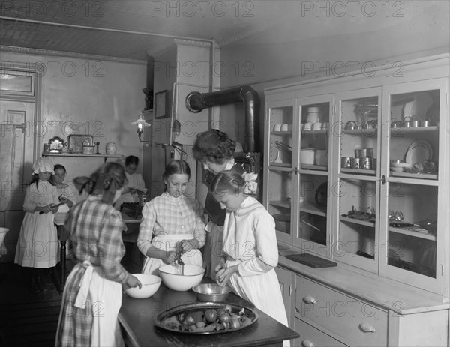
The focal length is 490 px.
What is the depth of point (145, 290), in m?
2.820
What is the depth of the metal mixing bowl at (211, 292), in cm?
287.5
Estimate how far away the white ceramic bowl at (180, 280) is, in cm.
296.9
